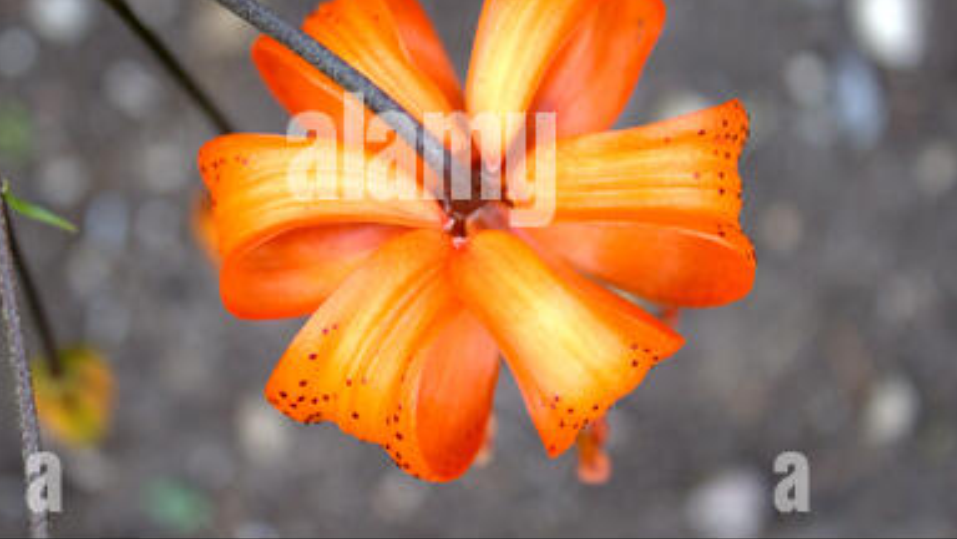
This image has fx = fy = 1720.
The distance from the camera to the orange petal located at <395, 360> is twenty-two centimetres.
